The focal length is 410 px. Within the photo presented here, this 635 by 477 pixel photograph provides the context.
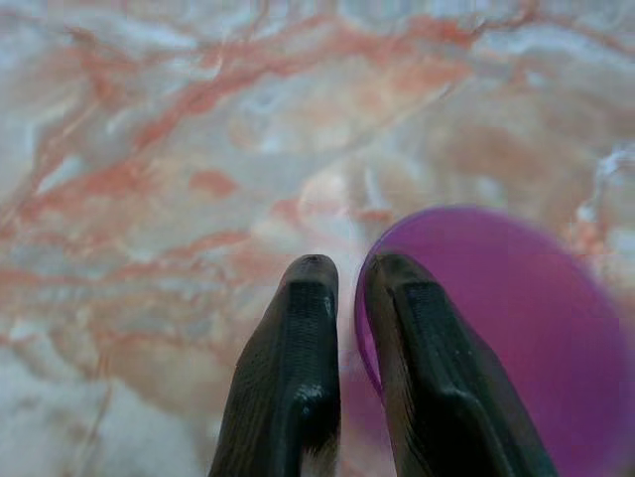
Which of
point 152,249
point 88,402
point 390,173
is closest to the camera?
point 88,402

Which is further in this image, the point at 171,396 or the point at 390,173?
the point at 390,173

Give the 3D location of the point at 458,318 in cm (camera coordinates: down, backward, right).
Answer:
(1.4, -6.9, 2.4)

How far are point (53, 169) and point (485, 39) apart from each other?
347 mm

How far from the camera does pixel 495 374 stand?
0.06m

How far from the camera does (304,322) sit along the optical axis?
0.221 feet

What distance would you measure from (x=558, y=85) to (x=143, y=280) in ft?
1.10

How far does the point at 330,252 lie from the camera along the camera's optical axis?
208mm

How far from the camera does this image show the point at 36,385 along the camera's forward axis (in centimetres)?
15.9

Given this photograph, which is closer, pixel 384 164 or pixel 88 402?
pixel 88 402

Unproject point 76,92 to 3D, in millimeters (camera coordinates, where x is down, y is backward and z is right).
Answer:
(-93, -258, -155)

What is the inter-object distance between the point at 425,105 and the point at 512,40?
14.3 centimetres

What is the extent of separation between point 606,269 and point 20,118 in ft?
1.14

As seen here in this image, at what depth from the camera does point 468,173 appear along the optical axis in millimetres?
252

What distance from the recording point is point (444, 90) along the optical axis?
0.986ft

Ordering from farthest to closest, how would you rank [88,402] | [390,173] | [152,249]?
1. [390,173]
2. [152,249]
3. [88,402]

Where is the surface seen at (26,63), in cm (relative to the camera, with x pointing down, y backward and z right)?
(-11.7, -26.8, -19.4)

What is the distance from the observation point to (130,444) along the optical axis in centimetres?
15.1

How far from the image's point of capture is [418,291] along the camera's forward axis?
7.4 centimetres

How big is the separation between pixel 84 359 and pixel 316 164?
15.4 cm

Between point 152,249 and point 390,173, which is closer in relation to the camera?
point 152,249

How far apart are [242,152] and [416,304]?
193 millimetres

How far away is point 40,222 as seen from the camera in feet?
0.66
